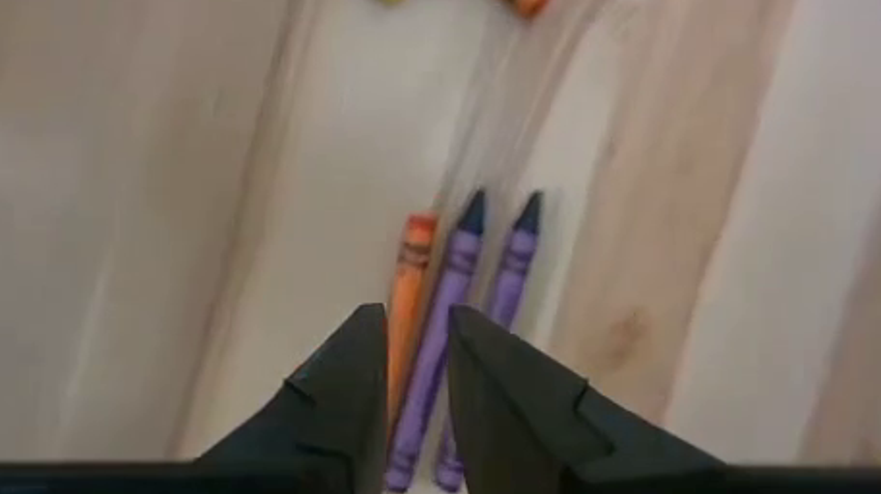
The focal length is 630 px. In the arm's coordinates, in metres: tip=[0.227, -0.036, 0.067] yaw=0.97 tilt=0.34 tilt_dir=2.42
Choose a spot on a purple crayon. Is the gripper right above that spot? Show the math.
Purple crayon: at (468, 230)
Spot straight below the gripper: (385, 285)
Offset right in the image ≈ 0.023 m
Offset up in the image ≈ 0.017 m
Image right, in the arm's axes = (cos(yaw), sin(yaw)) = (cos(0.97), sin(0.97)) = (0.565, 0.825)
Image up, in the arm's axes = (-sin(yaw), cos(yaw)) = (-0.825, 0.565)
Move = offset right * image right + offset up * image up = 0.023 * (0.565, 0.825) + 0.017 * (-0.825, 0.565) = (-0.001, 0.029) m
Goal = tip + move = (0.227, -0.036) + (-0.001, 0.029) = (0.226, -0.007) m
Length of the move = sqrt((-0.001)^2 + 0.029^2) = 0.029 m
Lined up (within 0.02 m)? 0.029 >= 0.02, so no
